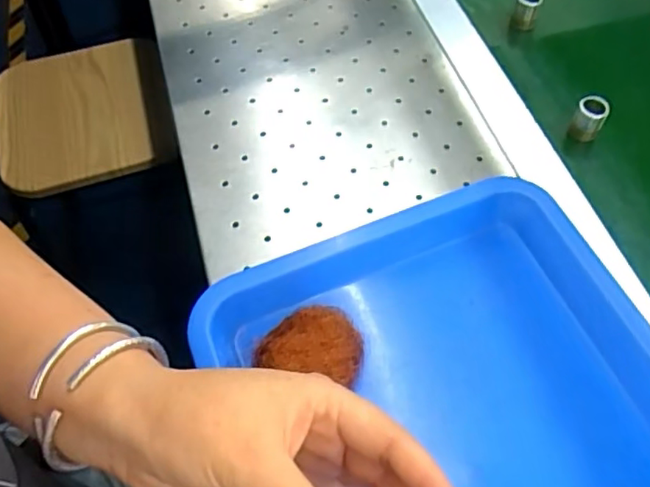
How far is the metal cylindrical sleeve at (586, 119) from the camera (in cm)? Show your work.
Opposite edges: (598, 95), (579, 143)
Physical size ≈ 4.1 cm
Size in the image = √((598 − 579)² + (143 − 95)²) = 52 px
Focal length ≈ 580 px
Depth = focal length × physical size / size in the image = 580 × 4.1 / 52 = 45.7 cm
